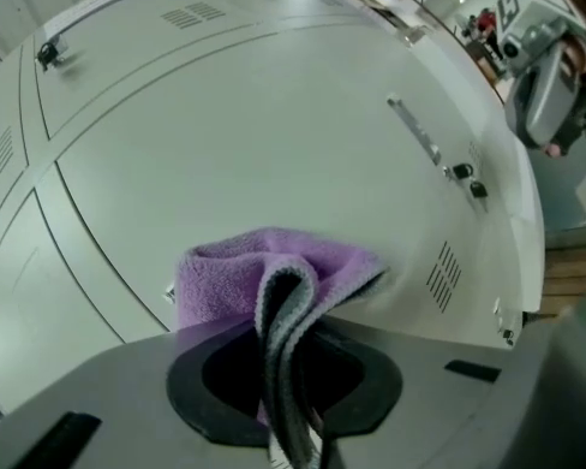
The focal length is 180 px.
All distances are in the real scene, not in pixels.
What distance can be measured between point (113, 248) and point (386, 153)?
239 mm

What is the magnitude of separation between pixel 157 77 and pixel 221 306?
0.621 ft

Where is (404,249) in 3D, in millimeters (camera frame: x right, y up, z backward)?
(104, -15, -158)

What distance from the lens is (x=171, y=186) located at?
0.099 meters

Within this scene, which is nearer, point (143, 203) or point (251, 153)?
point (143, 203)

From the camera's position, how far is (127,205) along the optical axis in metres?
0.088

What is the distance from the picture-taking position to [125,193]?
0.088 metres

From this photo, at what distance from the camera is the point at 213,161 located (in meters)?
0.109

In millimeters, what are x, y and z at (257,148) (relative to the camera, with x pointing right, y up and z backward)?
(-25, 62, -120)

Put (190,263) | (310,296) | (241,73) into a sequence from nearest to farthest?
(310,296), (190,263), (241,73)

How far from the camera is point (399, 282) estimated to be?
0.154 meters

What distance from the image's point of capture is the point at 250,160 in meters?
0.118

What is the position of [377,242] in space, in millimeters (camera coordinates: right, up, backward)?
(71, -7, -148)

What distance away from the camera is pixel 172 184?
9.9 cm

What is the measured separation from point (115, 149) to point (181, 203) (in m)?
0.069

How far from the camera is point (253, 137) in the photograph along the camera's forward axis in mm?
120

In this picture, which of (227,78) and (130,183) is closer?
(130,183)

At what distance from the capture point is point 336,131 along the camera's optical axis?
5.71 inches

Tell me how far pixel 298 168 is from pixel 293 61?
127 mm

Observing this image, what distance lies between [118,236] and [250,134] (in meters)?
0.115

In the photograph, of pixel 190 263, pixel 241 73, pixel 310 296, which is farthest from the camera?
pixel 241 73

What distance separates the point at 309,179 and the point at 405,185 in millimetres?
109
